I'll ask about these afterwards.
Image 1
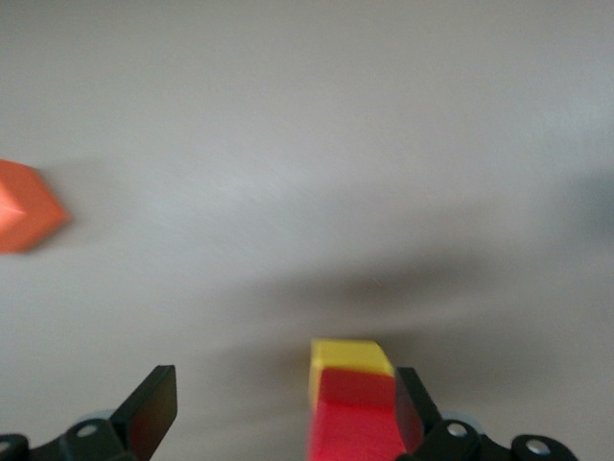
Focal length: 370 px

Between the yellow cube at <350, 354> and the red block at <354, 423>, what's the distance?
0.066 m
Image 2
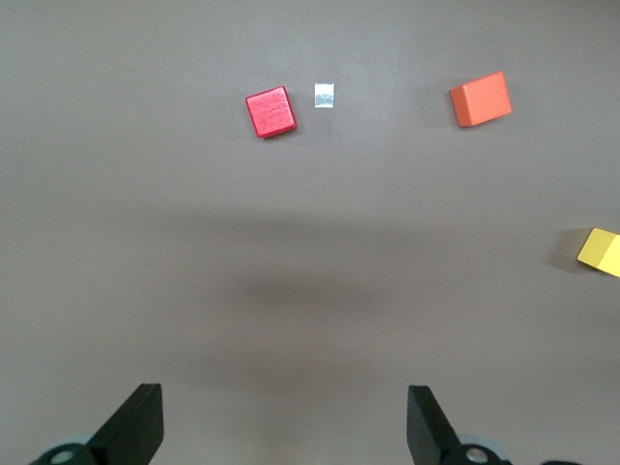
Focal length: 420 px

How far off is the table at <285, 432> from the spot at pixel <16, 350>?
0.426 m
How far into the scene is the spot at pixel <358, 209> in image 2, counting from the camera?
0.564 m
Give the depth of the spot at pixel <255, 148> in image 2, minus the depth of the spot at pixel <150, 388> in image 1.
0.419 m
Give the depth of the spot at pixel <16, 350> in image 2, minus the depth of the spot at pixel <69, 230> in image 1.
0.345 m
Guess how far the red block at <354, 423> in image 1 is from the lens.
0.193 m
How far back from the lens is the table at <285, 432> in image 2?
0.649 m
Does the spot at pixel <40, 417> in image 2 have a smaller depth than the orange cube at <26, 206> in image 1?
No
